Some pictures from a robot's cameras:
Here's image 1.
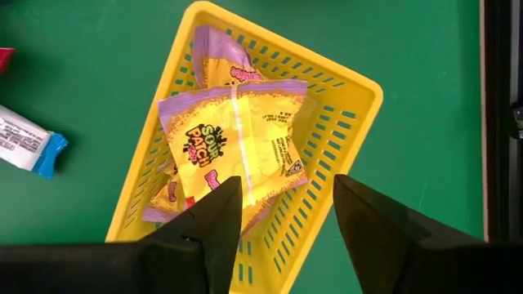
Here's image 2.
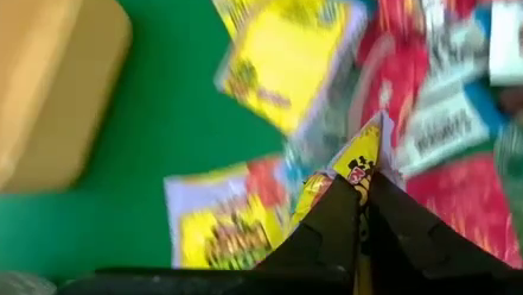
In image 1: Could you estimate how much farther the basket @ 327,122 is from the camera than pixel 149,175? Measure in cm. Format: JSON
{"answer_cm": 3.2}
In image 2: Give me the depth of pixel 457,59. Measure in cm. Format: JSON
{"answer_cm": 19.3}
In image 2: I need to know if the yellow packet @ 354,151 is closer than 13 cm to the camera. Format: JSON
{"answer": true}
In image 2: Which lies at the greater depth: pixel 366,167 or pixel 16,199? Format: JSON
{"answer": "pixel 16,199"}
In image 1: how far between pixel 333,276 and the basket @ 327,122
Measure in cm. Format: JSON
{"answer_cm": 14.7}
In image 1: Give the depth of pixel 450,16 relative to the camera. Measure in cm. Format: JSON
{"answer_cm": 20.3}
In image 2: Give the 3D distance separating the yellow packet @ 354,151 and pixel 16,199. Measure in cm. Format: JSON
{"answer_cm": 28.4}
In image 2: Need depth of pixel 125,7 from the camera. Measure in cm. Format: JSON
{"answer_cm": 29.3}
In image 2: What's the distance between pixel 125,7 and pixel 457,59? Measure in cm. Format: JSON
{"answer_cm": 23.5}
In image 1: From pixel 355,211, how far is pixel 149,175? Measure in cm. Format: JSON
{"answer_cm": 11.9}
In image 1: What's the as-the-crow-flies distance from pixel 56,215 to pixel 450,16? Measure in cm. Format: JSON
{"answer_cm": 33.3}
